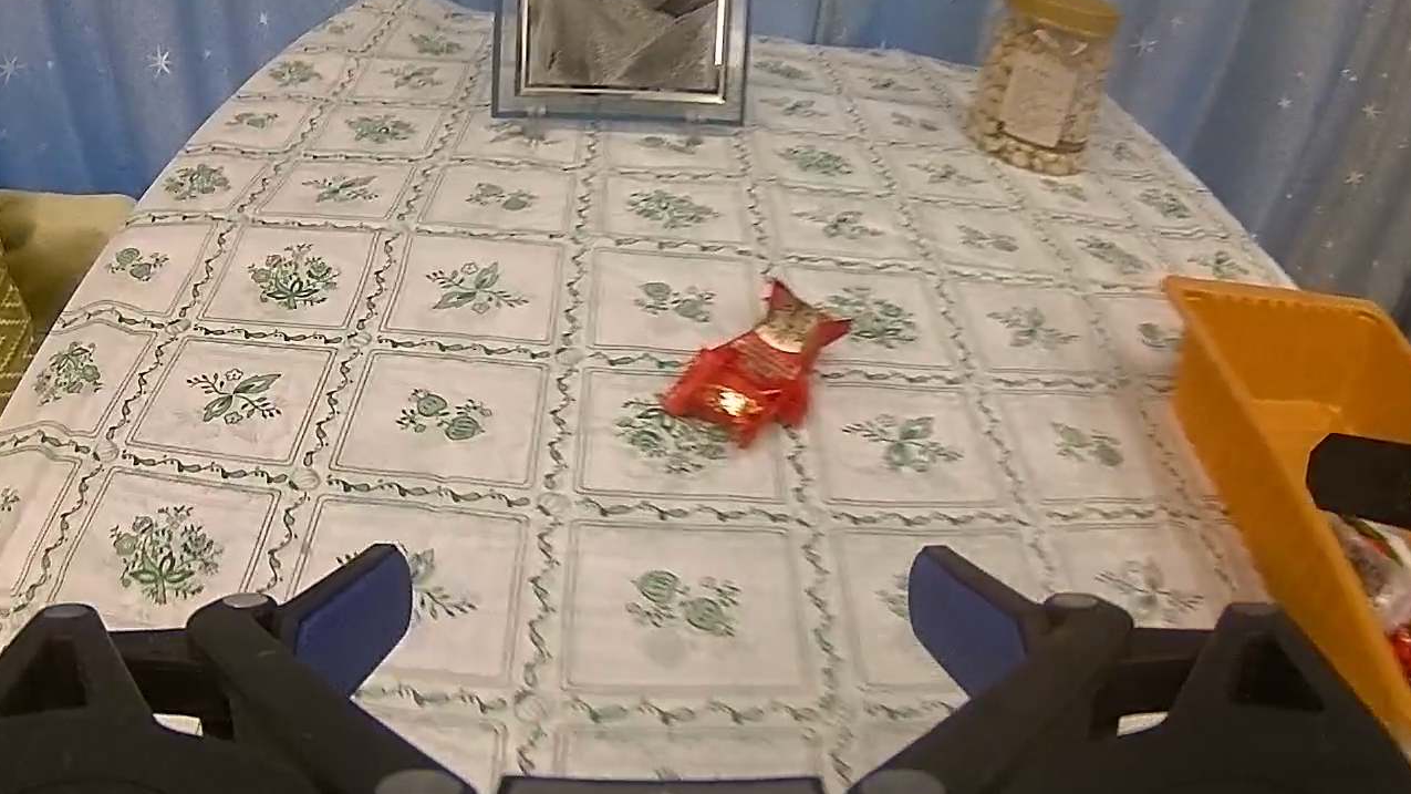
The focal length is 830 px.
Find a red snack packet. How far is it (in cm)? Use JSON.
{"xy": [751, 371], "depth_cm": 35.9}
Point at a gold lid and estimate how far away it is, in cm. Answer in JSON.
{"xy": [1064, 4], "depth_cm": 51.5}
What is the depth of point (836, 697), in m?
0.26
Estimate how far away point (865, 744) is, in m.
0.25
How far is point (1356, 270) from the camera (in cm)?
100.2
